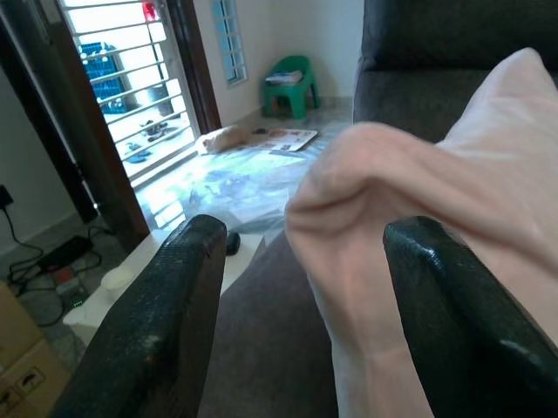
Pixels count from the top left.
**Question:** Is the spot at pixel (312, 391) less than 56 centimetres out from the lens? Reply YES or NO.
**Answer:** YES

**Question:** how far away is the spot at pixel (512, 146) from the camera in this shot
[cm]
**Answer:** Approximately 25.8 centimetres.

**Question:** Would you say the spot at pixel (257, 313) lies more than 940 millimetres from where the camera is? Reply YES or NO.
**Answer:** NO

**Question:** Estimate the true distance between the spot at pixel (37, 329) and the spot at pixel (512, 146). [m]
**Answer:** ~1.015 metres

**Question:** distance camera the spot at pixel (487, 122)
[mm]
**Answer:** The camera is 312 millimetres from the spot at pixel (487, 122).

